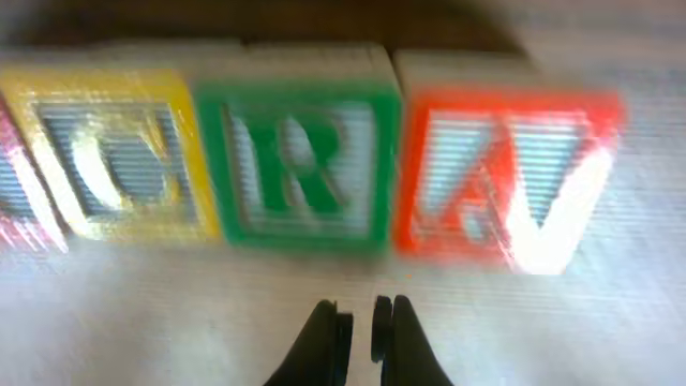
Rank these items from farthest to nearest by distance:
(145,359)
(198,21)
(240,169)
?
1. (145,359)
2. (198,21)
3. (240,169)

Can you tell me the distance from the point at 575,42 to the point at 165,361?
16.6 centimetres

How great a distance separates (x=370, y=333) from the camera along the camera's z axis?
0.121 m

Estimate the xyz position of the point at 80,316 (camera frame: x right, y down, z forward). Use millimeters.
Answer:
(-95, 46, 126)

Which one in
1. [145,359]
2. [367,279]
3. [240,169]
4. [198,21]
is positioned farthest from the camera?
[145,359]

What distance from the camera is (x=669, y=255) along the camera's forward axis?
97 millimetres

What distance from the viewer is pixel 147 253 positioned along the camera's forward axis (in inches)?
4.27

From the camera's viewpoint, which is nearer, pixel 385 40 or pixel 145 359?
pixel 385 40

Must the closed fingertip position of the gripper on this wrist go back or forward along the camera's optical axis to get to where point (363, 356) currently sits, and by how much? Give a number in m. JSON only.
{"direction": "forward", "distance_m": 0.032}

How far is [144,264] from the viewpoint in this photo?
0.364 feet

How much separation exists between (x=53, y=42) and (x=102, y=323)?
9.8 cm

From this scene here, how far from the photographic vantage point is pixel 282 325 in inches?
4.78

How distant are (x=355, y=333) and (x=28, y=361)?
136mm

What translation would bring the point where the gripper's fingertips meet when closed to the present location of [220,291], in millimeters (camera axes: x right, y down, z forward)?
(-39, -2, 20)

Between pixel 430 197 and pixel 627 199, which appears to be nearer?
pixel 430 197

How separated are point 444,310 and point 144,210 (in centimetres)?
9.3

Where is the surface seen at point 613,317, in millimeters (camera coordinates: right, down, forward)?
(88, 40, 111)

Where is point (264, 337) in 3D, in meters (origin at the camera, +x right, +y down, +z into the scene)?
(-0.027, 0.052, 0.125)

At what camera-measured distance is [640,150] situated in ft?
0.271

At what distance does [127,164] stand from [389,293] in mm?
83

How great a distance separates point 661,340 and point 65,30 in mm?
191

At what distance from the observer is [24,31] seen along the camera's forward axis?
0.253 ft

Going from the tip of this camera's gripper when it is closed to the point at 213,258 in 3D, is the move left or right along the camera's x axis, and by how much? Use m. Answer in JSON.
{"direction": "left", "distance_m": 0.039}

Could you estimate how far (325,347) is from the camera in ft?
0.215

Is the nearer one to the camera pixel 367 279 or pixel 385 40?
pixel 385 40

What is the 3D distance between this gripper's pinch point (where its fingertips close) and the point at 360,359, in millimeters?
44

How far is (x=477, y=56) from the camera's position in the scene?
7.4 cm
